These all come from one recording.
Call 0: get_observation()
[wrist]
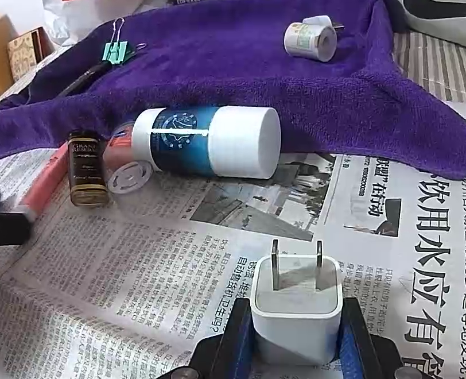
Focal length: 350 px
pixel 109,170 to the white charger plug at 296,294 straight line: 152 millimetres
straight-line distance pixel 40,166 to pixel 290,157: 198 millimetres
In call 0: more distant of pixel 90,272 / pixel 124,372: pixel 90,272
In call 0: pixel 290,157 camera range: 187 millimetres
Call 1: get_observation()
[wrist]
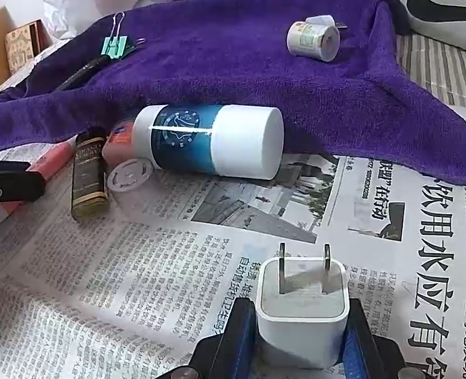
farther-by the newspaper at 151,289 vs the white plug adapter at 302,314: 47 millimetres
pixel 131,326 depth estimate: 130 millimetres
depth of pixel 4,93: 279 millimetres
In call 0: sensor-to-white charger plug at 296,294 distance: 97 millimetres
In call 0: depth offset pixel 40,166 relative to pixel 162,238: 89 millimetres
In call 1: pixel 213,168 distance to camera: 170 millimetres
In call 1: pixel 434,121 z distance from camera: 143 millimetres
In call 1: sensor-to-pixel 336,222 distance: 148 millimetres
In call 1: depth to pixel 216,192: 178 millimetres
